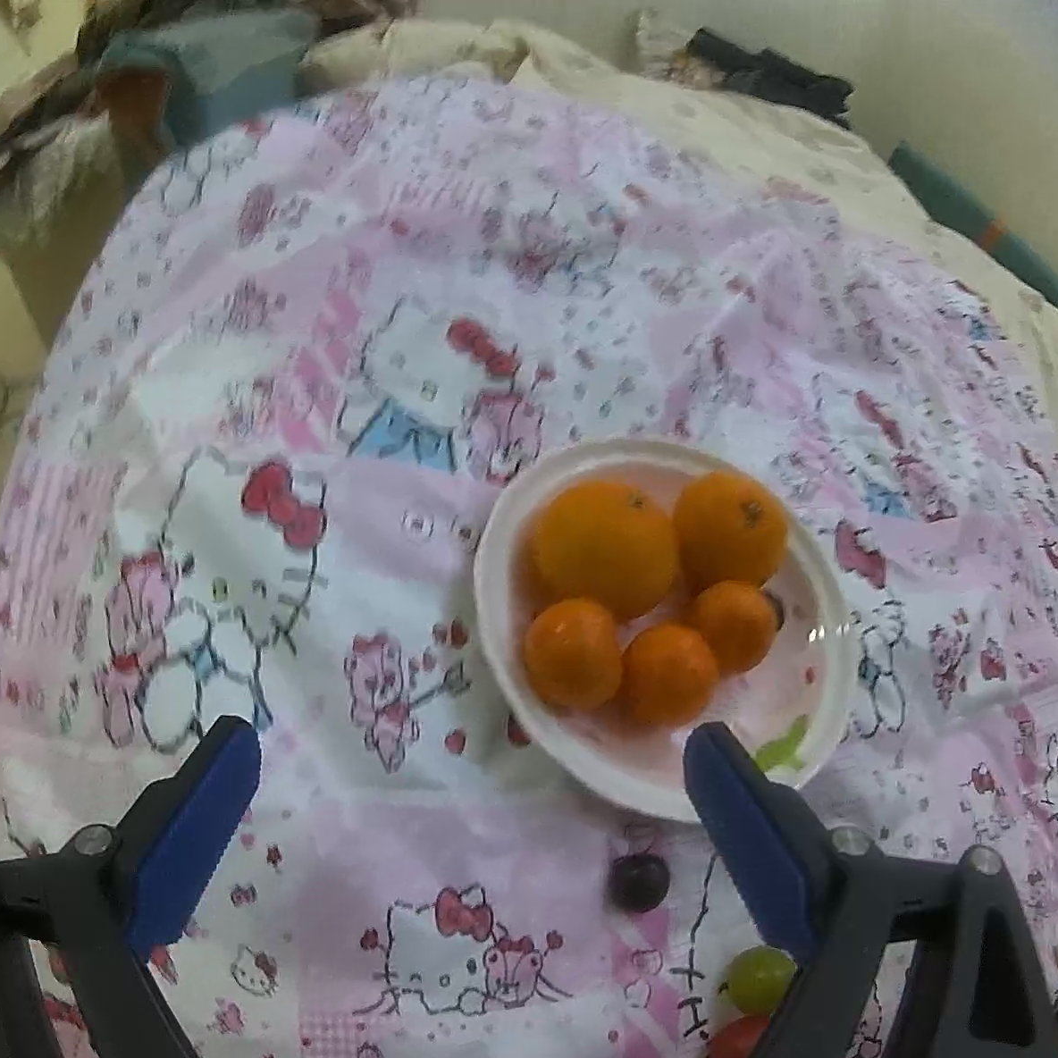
Looking at the small orange seen at [567, 650] and the dark round fruit seen at [637, 881], which would measure shorter in length if you took a ruler to it?
The dark round fruit
Left or right: which way does the pink patterned cloth seen at [365, 304] travel to reach the mandarin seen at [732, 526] in this shot?
Right
In the photo, is the white plate seen at [796, 692] right or left of the pink patterned cloth seen at [365, 304]?
Right
Looking at the pink patterned cloth seen at [365, 304], would the dark round fruit seen at [637, 881] have to come closer to the camera or go farther from it to end up there?
Farther
With the small orange seen at [567, 650] as the reference, is the pink patterned cloth seen at [365, 304] to its left or right in the image?
Left
Given that the dark round fruit seen at [637, 881] won't move, must the white plate seen at [796, 692] go left or right to reach it?
Left
